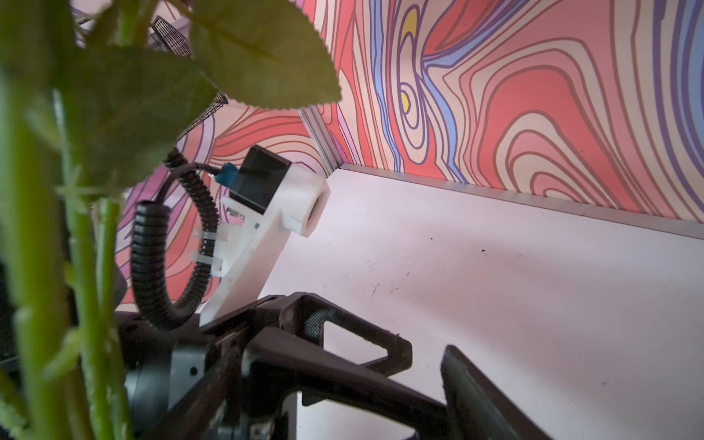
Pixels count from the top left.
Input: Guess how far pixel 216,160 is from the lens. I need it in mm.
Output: 523 mm
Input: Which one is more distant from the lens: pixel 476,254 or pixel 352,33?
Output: Pixel 352,33
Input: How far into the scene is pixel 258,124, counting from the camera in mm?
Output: 555 mm
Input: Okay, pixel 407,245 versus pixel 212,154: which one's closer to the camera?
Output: Pixel 407,245
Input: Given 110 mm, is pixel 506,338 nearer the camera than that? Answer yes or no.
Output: No
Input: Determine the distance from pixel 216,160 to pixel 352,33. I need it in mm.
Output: 351 mm
